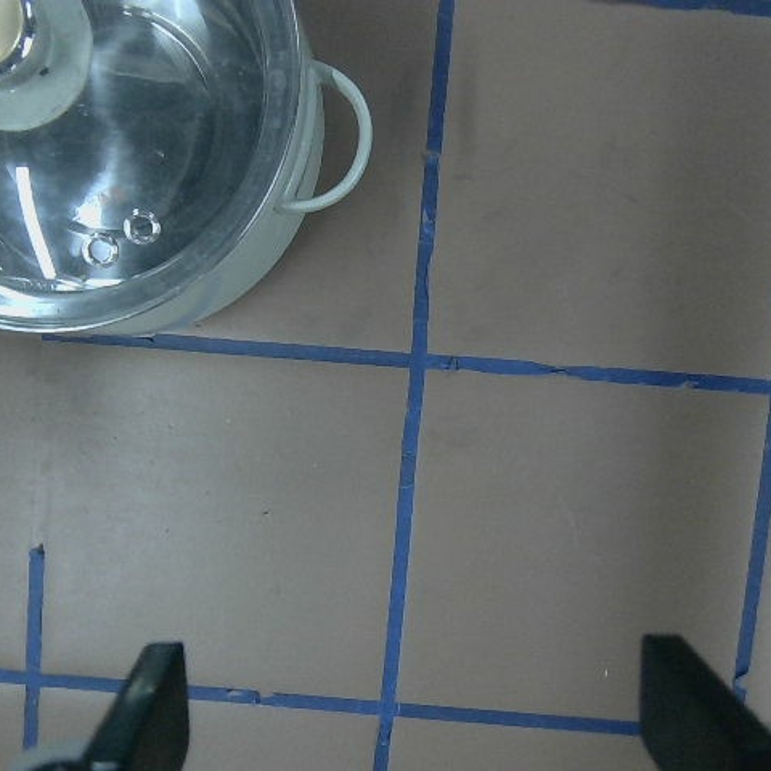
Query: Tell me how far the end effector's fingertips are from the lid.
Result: 36.1 centimetres.
